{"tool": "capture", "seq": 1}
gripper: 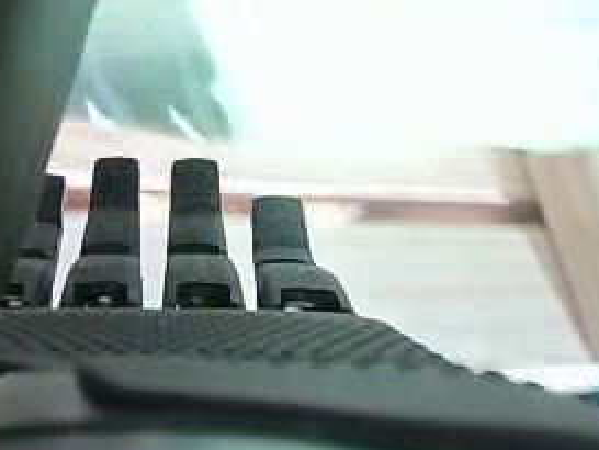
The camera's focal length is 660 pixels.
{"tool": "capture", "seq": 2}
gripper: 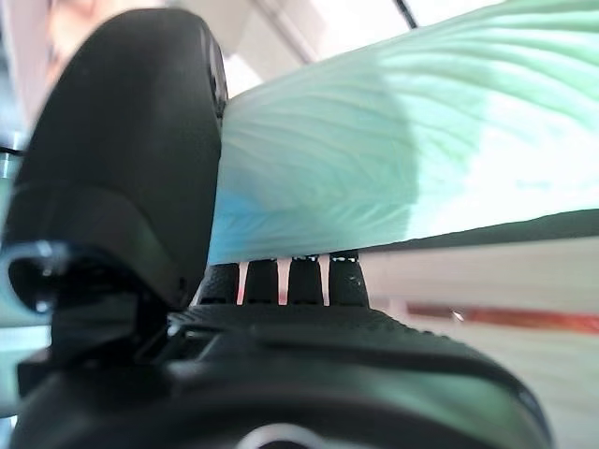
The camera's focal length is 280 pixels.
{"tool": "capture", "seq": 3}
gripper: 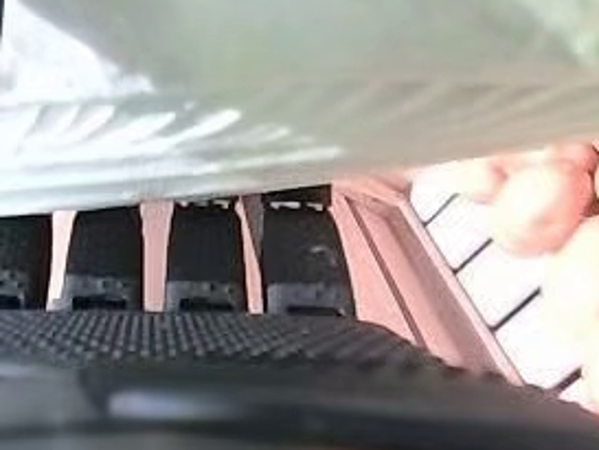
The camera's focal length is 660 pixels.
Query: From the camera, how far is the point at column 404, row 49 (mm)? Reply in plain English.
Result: The camera is 95 millimeters from the point at column 404, row 49.
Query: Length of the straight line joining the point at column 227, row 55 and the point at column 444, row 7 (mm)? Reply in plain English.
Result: About 30 millimeters apart.
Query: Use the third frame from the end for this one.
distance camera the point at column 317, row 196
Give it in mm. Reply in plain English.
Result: 293 millimeters from the camera.
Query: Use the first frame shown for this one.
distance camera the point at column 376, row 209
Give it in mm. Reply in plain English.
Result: I'd say 302 millimeters.
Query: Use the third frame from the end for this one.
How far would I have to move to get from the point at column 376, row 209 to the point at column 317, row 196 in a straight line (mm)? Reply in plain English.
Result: Just about 27 millimeters.
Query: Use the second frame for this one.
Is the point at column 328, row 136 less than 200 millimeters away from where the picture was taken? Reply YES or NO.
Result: YES.
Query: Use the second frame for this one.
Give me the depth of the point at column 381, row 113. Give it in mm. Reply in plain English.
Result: It's 88 millimeters away.
